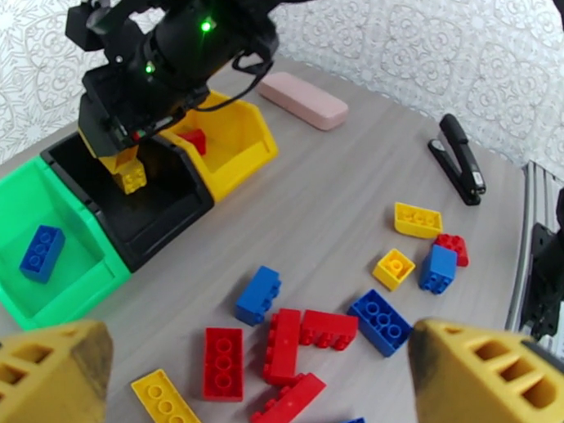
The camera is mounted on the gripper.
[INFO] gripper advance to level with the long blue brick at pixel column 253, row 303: 0.143 m
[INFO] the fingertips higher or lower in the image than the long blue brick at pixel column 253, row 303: Lower
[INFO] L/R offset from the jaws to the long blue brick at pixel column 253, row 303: Left by 0.001 m
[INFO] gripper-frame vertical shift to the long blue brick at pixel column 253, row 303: Down by 0.138 m
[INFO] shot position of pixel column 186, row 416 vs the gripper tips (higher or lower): Lower
